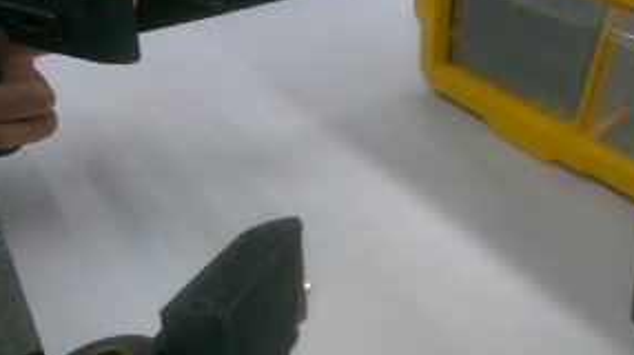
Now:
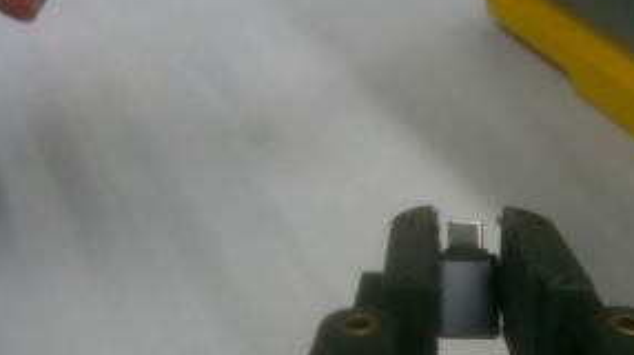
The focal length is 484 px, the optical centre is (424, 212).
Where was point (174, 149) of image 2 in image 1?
[191, 173]
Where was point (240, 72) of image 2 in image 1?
[241, 123]
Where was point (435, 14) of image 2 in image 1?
[388, 85]
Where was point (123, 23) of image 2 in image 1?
[147, 94]
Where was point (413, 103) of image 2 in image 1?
[373, 140]
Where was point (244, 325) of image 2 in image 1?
hidden
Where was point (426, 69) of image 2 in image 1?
[382, 120]
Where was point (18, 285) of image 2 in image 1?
[71, 261]
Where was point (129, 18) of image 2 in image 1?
[152, 91]
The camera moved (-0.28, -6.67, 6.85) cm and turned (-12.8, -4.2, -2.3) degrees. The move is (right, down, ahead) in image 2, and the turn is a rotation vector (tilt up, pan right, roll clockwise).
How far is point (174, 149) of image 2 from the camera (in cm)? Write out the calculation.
In image 1: (191, 173)
Lens distortion: small
Corrected for the turn = (191, 173) rotated by (12.8, 4.2, 2.3) degrees = (228, 54)
Shift in y = 54 − 149 = -95 px
Pixels from centre = 54 − 212 = -158 px
Depth = (focal length × move down − pixels from centre × move ahead) / shift = (484 × (-6.67) − (-158) × 6.85) / (-95) = (-3228.28 − (-1082.3)) / (-95) = -2145.98 / (-95) = 22.6 cm
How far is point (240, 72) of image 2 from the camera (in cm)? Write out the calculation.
In image 1: (241, 123)
Lens distortion: small
Corrected for the turn = (241, 123) rotated by (12.8, 4.2, 2.3) degrees = (275, 1)
Shift in y = 1 − 72 = -71 px
Pixels from centre = 1 − 212 = -211 px
Depth = (focal length × move down − pixels from centre × move ahead) / shift = (484 × (-6.67) − (-211) × 6.85) / (-71) = (-3228.28 − (-1445.35)) / (-71) = -1782.93 / (-71) = 25.1 cm
